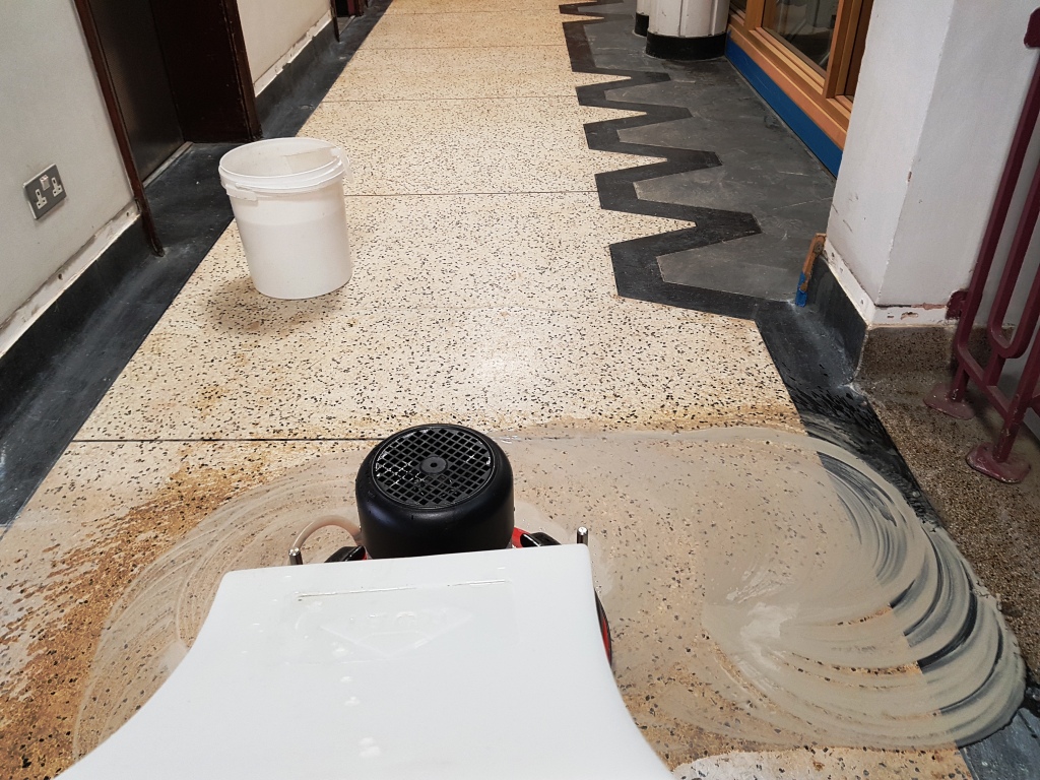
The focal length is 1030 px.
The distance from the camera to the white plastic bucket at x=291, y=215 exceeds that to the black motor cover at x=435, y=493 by 0.92 m.
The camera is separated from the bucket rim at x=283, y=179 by 2.21 m.
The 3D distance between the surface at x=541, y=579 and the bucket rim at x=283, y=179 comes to 1.34 m.
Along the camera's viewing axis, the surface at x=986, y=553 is 1.74 m out.
